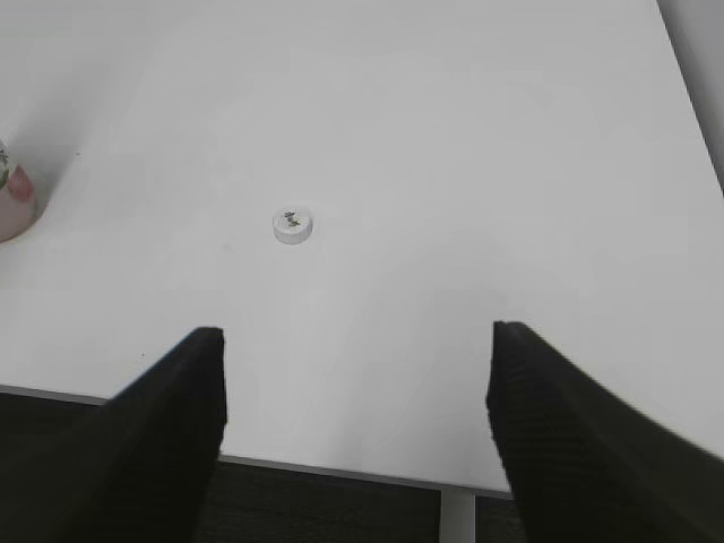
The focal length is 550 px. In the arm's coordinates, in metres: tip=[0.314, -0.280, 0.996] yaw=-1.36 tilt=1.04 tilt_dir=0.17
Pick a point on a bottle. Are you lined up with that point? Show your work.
Bottle: pixel (14, 198)
Going straight down, the gripper lands at: (327, 538)
Offset right in the image ~ -0.233 m
Offset up in the image ~ 0.225 m
Image right, in the arm's axes = (cos(yaw), sin(yaw)) = (cos(-1.36), sin(-1.36)) = (0.209, -0.978)
Image up, in the arm's axes = (-sin(yaw), cos(yaw)) = (0.978, 0.209)
Move = offset right * image right + offset up * image up = -0.233 * (0.209, -0.978) + 0.225 * (0.978, 0.209) = (0.171, 0.275) m
Target = tip + move = (0.314, -0.280) + (0.171, 0.275) = (0.485, -0.005) m
Distance to move = sqrt(0.171**2 + 0.275**2) = 0.324 m
Lined up (within 0.02 m)? 0.324 >= 0.02, so no
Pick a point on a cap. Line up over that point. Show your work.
Cap: pixel (292, 224)
Going straight down, the gripper lands at: (327, 538)
Offset right in the image ~ -0.030 m
Offset up in the image ~ 0.216 m
Image right, in the arm's axes = (cos(yaw), sin(yaw)) = (cos(-1.36), sin(-1.36)) = (0.209, -0.978)
Image up, in the arm's axes = (-sin(yaw), cos(yaw)) = (0.978, 0.209)
Move = offset right * image right + offset up * image up = -0.030 * (0.209, -0.978) + 0.216 * (0.978, 0.209) = (0.205, 0.074) m
Target = tip + move = (0.314, -0.280) + (0.205, 0.074) = (0.519, -0.206) m
Distance to move = sqrt(0.205**2 + 0.074**2) = 0.218 m
Lined up before moving (within 0.02 m)? 0.218 >= 0.02, so no
